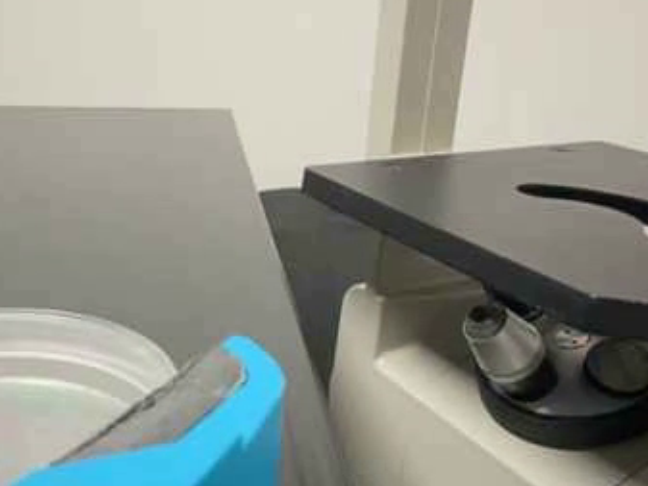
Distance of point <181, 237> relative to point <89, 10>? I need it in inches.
about 30.1 inches
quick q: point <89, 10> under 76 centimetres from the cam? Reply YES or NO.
NO
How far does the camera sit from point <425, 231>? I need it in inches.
about 11.7 inches
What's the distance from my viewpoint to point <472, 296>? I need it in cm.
about 41.1 centimetres
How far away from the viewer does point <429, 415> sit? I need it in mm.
about 358 millimetres
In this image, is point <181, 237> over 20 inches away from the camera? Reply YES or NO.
NO
